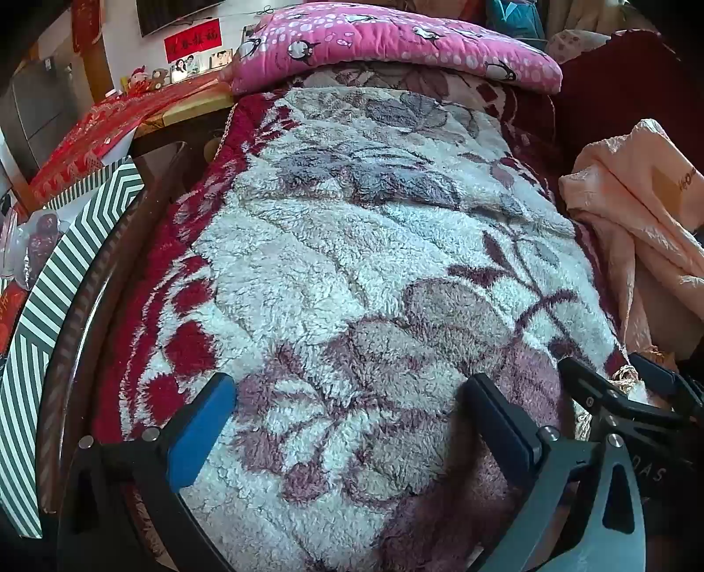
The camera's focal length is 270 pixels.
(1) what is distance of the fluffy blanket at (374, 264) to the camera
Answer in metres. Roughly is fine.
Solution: 0.14 m or so.
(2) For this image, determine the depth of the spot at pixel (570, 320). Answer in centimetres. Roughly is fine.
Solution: It's roughly 12 cm from the lens.
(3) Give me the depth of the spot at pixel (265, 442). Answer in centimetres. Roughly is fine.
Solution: 9 cm, roughly.
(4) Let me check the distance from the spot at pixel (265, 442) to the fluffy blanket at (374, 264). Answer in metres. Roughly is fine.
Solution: Close to 0.10 m.
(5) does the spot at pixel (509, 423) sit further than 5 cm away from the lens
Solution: Yes
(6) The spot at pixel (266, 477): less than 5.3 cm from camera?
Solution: No
